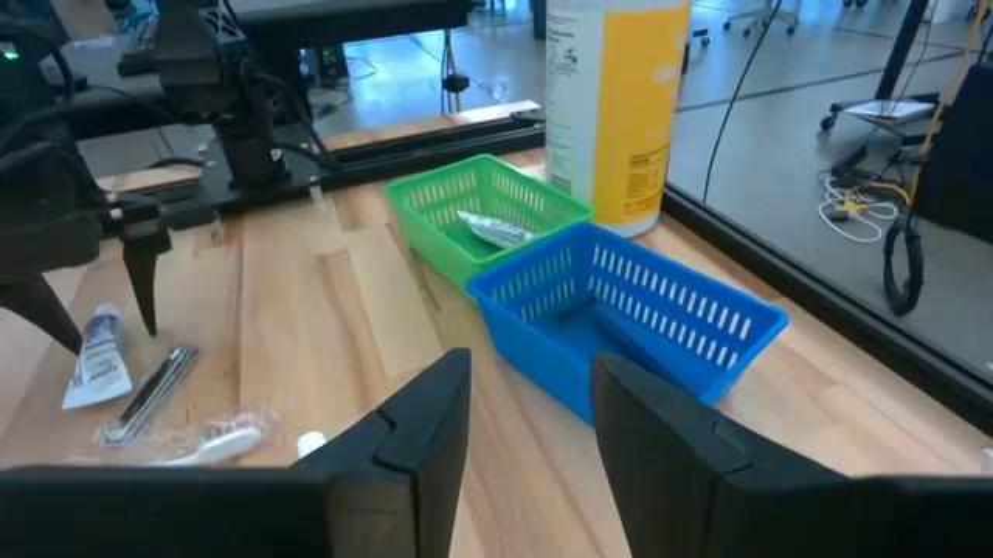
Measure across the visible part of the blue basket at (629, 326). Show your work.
Actual size ≈ 15.6 cm
Edges: (481, 274), (732, 386)
Size in the image = sqrt((732 - 481)^2 + (386 - 274)^2) = 275 px
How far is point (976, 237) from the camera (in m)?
1.761
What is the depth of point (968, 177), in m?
1.703
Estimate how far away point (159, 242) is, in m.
0.346
